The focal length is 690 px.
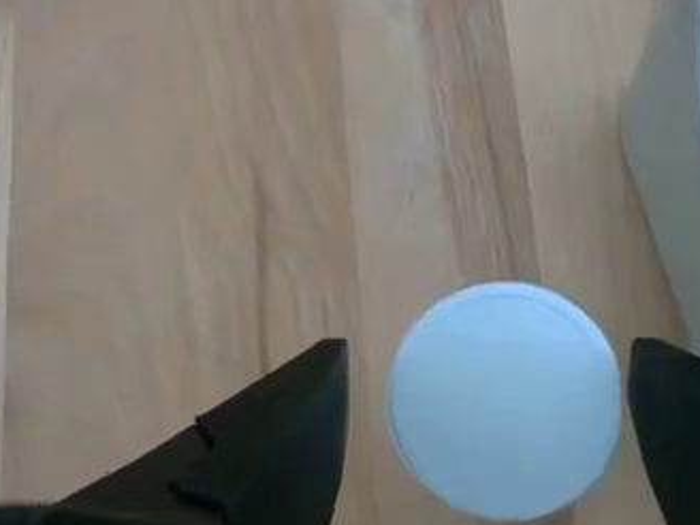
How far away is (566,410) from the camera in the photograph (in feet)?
0.318

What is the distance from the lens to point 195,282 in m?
0.183

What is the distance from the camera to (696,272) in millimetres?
143

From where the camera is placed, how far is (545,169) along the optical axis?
0.578 feet

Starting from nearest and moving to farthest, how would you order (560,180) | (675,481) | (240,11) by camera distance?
1. (675,481)
2. (560,180)
3. (240,11)

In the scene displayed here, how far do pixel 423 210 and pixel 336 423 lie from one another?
9.3cm

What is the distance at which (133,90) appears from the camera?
0.642 feet

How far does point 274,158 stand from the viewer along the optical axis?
0.612ft

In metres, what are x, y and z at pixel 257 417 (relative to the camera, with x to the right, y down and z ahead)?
(-0.010, 0.017, 0.078)

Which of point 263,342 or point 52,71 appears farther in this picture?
point 52,71

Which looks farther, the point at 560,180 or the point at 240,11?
the point at 240,11

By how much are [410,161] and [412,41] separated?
3.4 cm

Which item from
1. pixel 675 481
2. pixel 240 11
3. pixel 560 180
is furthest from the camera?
pixel 240 11

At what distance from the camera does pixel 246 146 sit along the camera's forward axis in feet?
0.617

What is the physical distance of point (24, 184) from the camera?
0.639 ft

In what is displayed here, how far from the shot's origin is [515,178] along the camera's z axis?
17.7 centimetres

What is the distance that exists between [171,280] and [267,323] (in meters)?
0.028

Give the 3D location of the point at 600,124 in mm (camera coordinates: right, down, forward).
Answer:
(67, -36, 176)

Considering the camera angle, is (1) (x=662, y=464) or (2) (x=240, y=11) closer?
(1) (x=662, y=464)

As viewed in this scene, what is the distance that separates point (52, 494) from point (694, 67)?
0.567 feet

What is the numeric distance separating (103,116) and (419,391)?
13.6 centimetres

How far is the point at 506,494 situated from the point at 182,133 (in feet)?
0.441

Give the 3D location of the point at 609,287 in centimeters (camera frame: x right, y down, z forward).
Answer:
(6.5, 0.6, 16.8)
